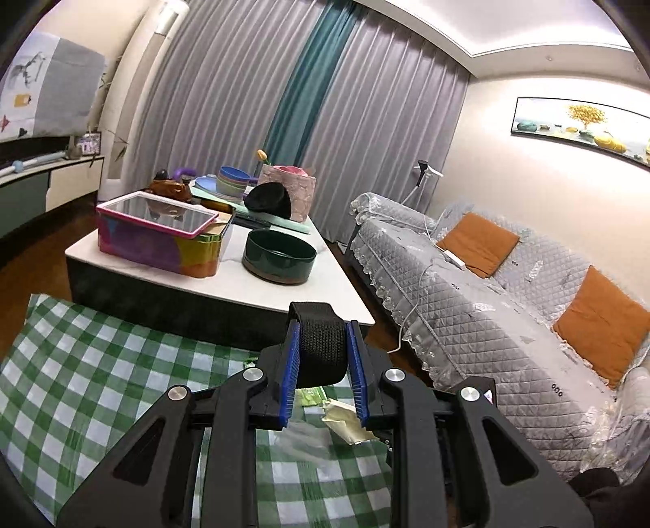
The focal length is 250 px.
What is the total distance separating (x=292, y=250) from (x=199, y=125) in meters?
1.878

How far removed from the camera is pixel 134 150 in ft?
4.912

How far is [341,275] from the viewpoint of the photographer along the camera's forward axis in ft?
1.973

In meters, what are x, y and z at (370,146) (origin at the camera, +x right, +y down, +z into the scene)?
(0.414, -1.085, 2.097)

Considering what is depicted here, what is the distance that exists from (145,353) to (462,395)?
0.407 metres

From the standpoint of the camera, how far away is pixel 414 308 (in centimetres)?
107.1

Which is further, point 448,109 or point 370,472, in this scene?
point 448,109

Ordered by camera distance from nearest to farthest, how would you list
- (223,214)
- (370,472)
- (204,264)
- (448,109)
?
(370,472)
(204,264)
(223,214)
(448,109)

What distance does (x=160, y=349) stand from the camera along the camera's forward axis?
12.48 inches

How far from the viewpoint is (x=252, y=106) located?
1717 millimetres

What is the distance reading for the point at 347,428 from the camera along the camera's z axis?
0.872 ft

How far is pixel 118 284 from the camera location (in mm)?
300

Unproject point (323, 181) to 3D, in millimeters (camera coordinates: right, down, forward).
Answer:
(-18, -744, 2158)

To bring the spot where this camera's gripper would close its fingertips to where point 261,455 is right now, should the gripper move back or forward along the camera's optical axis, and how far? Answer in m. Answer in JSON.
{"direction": "forward", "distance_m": 0.107}

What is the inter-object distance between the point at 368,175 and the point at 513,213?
1334 millimetres

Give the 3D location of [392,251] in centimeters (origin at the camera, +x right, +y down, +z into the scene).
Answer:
(37.4, -7.3, 135.5)

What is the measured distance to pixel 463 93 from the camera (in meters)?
1.963

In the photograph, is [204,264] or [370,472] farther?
[204,264]

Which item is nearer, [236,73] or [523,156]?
[523,156]

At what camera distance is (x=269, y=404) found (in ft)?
0.226

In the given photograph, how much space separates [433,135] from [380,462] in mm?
2664

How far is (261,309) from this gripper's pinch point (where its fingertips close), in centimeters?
26.7

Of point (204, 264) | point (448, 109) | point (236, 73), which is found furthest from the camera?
point (448, 109)

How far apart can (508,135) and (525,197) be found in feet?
2.105

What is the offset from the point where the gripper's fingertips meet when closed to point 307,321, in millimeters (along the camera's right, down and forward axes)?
(-8, -7, -12)

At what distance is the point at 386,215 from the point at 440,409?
6.071 ft

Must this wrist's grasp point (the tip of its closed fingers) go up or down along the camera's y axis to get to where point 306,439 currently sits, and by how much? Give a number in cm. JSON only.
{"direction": "down", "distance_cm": 20.5}
